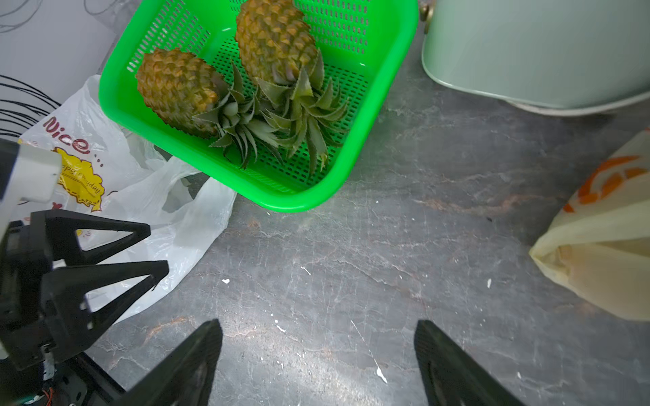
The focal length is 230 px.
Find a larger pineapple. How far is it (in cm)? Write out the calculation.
Pixel: (281, 57)
Edge pixels: (264, 95), (323, 65)
Apparent size = √((323 - 264)² + (95 - 65)²) = 66 px
Actual size ≈ 7.0 cm
Distance from the camera = focal length · actual size / apparent size = 230 · 7.0 / 66 = 24.4 cm
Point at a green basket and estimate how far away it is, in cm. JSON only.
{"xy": [364, 31], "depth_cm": 29.5}
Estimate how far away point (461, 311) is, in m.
0.25
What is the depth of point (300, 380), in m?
0.27
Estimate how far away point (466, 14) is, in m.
0.21
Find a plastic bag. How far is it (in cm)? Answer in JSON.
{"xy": [118, 181], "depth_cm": 36.2}
